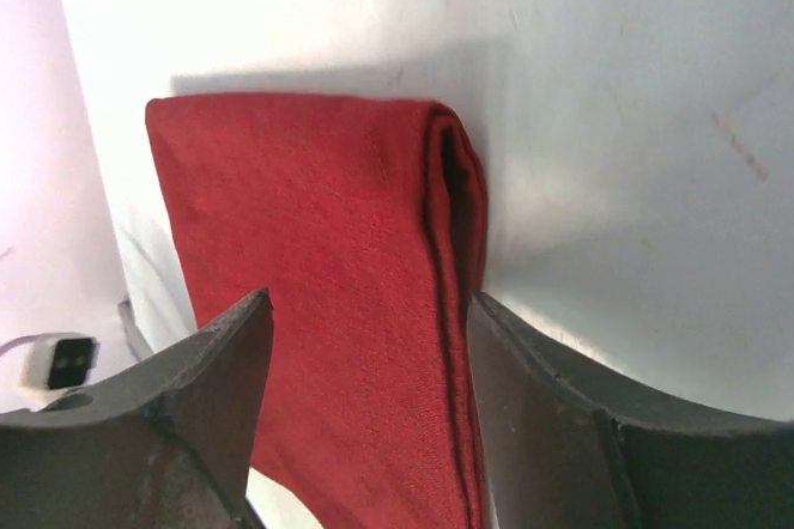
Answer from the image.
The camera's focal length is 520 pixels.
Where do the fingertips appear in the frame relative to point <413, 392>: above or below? Above.
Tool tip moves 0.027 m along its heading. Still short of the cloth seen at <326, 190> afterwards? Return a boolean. True
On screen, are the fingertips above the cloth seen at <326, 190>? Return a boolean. False.
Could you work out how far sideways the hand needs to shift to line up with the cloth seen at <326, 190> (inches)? Left 0.6 in.
